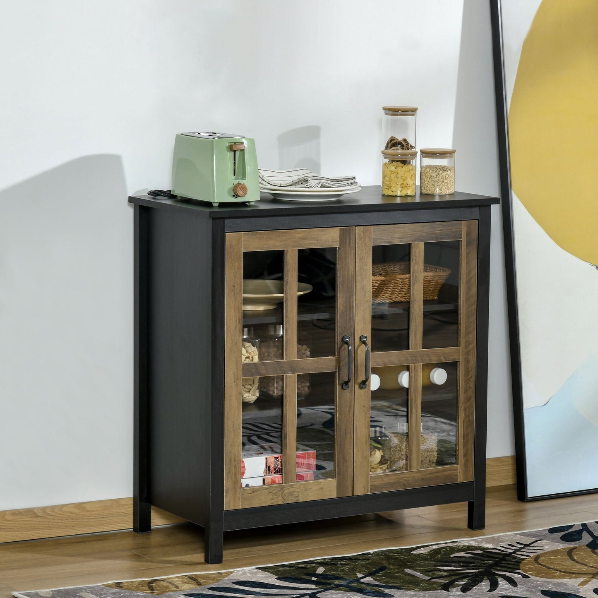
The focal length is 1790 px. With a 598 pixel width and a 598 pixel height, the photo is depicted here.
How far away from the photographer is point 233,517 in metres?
5.34

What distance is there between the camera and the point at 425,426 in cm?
581

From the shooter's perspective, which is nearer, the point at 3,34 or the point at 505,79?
the point at 3,34

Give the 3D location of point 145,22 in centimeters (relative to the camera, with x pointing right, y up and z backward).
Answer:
(-48, 87, -567)

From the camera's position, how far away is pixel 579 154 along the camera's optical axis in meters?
6.66

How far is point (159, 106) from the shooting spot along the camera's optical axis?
5.77 m

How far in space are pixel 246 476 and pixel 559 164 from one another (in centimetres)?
198

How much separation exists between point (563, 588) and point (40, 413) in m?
1.76

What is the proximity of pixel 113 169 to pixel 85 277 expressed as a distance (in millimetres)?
358

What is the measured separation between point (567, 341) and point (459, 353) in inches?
42.6

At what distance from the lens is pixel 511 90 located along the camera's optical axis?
21.6 feet

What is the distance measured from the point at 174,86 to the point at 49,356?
961 millimetres

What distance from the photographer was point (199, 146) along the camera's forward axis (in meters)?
5.23

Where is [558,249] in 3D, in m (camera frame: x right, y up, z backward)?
(0.98, 0.19, -6.74)

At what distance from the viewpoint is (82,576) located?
5191 mm

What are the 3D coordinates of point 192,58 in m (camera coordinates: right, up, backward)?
(-0.35, 0.78, -5.80)

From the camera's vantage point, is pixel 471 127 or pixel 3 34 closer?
pixel 3 34

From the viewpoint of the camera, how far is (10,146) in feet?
17.9

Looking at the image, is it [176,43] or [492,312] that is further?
[492,312]

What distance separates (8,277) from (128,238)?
0.45 meters

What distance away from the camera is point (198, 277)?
526cm
